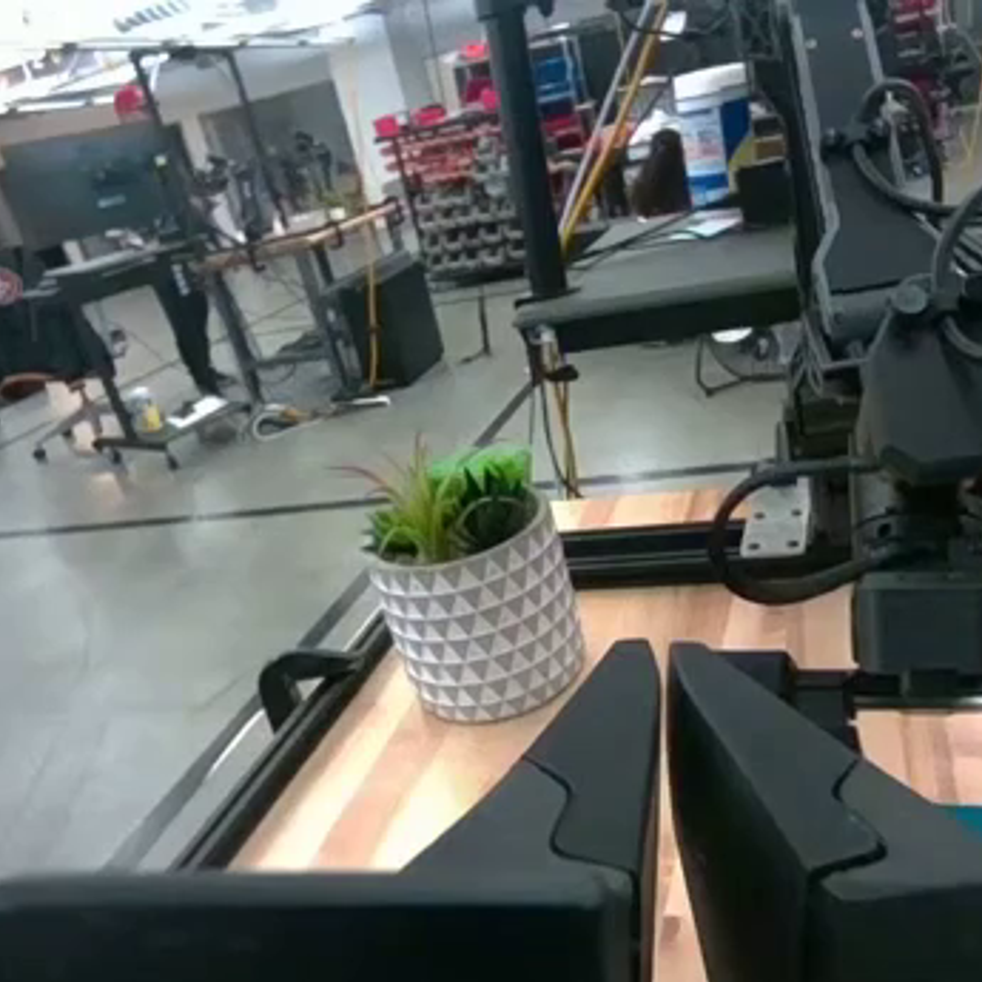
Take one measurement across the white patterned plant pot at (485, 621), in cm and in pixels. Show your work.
Physical size ≈ 12.4 cm
Edges: (403, 654), (574, 592)
Size in pixels = √((574 − 403)² + (654 − 592)²) = 182 px
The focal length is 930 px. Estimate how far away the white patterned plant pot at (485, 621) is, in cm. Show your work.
Depth = focal length × physical size ÷ size in pixels = 930 × 12.4 ÷ 182 = 63.4 cm
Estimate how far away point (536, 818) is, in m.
0.065
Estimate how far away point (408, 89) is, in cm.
481.8
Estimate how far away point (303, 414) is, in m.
4.084
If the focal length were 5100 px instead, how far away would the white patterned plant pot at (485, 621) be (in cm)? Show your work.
Depth = focal length × physical size ÷ size in pixels = 5100 × 12.4 ÷ 182 = 347.5 cm
